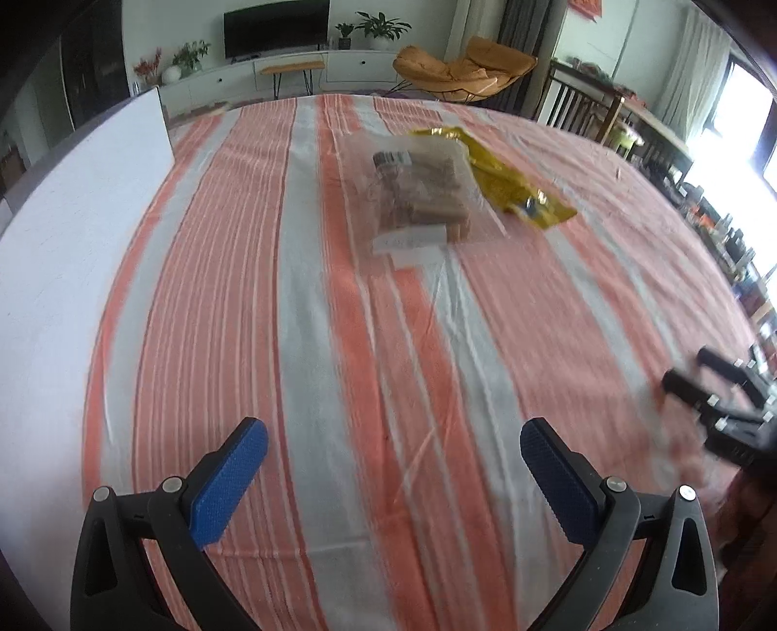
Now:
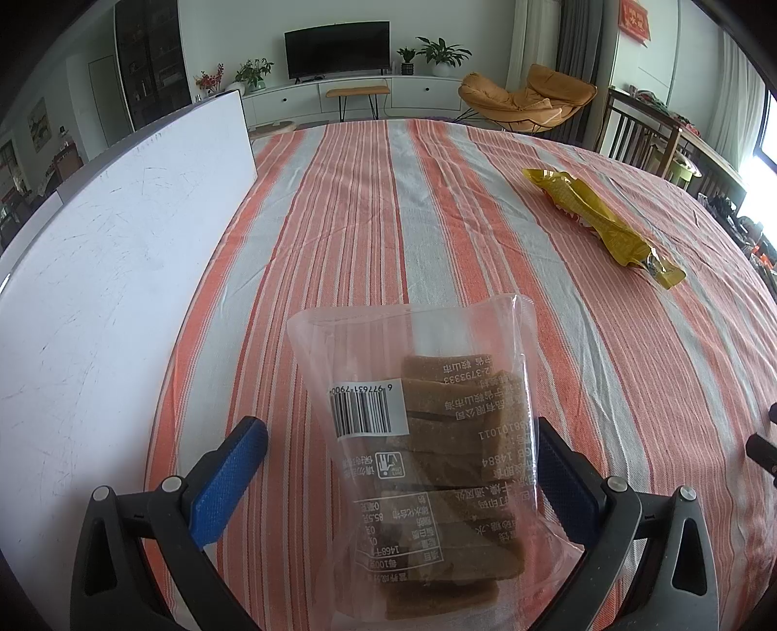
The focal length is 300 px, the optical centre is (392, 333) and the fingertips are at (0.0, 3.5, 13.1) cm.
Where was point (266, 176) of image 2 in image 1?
[183, 161]
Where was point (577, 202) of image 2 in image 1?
[462, 155]
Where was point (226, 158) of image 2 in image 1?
[145, 151]
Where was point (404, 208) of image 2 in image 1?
[290, 175]
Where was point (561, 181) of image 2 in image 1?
[449, 137]
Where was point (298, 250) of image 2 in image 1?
[199, 221]
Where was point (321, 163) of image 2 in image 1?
[230, 144]
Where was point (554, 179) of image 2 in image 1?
[442, 136]
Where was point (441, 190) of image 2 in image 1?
[328, 157]
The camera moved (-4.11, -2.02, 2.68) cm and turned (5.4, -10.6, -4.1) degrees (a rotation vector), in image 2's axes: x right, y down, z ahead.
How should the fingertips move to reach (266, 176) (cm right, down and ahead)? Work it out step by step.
Same point in image 1: (183, 161)
Lens distortion: too large to triangulate
Depth: about 24.8 cm
Right of the camera: about -12.5 cm
Down from the camera: about -15.5 cm
From the fingertips = (right, down, depth) - fingertips = (-12.5, -15.5, 24.8) - (0.0, 3.5, 13.1) = (-12.5, -19.0, 11.7) cm
Between the fingers? no
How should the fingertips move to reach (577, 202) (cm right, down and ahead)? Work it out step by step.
Same point in image 1: (462, 155)
Lens distortion: too large to triangulate
Depth: about 19.0 cm
Right of the camera: about 14.9 cm
Down from the camera: about -10.6 cm
From the fingertips = (right, down, depth) - fingertips = (14.9, -10.6, 19.0) - (0.0, 3.5, 13.1) = (14.9, -14.1, 5.9) cm
Between the fingers? no
